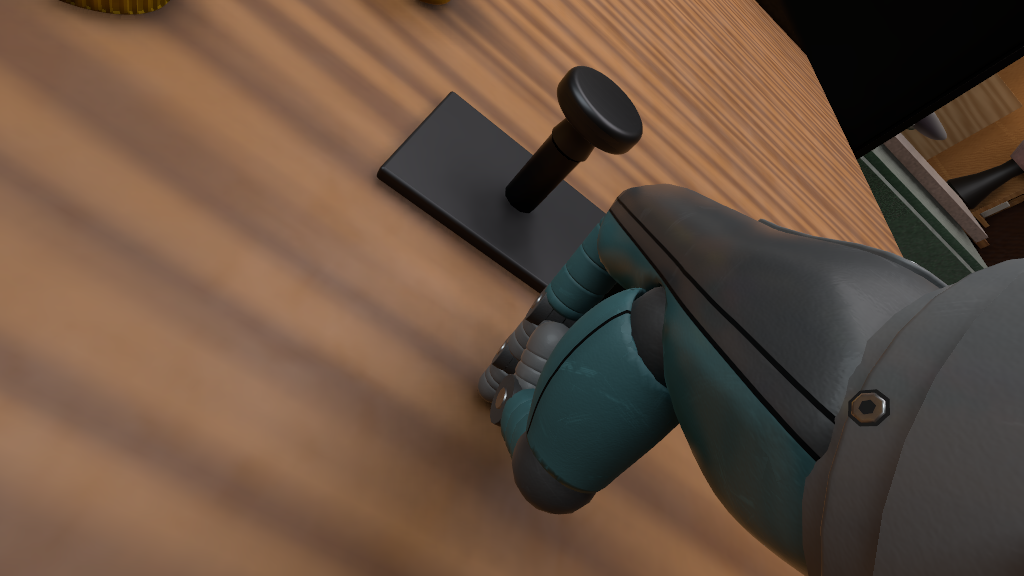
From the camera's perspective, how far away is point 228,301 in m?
0.149

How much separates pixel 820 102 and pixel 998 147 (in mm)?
3571

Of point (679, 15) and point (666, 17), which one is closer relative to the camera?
point (666, 17)

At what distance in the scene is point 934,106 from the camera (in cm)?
148.0

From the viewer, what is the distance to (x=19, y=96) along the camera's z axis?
0.144 meters

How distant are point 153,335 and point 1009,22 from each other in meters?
2.085

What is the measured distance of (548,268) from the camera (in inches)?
9.25

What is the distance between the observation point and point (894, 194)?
7.556 ft

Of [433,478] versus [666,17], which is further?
[666,17]

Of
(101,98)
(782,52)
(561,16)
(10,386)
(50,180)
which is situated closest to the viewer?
(10,386)

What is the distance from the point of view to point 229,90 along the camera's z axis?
18.9 centimetres

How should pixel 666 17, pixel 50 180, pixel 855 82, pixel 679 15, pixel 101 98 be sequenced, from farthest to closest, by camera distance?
pixel 855 82 > pixel 679 15 > pixel 666 17 > pixel 101 98 > pixel 50 180

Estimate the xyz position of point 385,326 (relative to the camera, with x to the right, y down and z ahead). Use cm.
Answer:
(-4.9, 1.5, 17.7)

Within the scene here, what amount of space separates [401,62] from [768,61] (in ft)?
3.405

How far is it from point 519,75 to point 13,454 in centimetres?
32.5

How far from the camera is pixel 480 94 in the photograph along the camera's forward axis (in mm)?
293

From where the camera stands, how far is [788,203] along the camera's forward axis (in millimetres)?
561

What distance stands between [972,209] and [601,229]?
449.8 cm

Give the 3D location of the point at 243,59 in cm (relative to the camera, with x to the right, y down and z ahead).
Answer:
(-11.9, -10.1, 20.1)

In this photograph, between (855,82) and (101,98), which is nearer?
(101,98)

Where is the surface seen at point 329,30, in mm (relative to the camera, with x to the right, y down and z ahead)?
(-97, -137, 242)

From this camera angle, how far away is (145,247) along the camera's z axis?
0.471 ft

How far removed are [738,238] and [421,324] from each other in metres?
0.133
